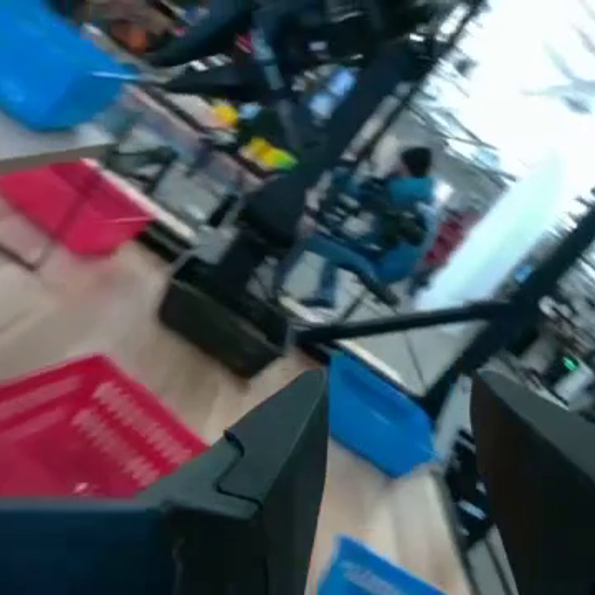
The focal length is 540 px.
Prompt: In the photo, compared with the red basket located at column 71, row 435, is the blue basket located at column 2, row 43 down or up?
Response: up

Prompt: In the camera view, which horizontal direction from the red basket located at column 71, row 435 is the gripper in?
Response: right

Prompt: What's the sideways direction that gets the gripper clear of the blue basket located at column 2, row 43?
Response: right

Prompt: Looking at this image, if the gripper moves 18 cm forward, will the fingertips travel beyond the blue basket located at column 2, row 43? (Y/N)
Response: N

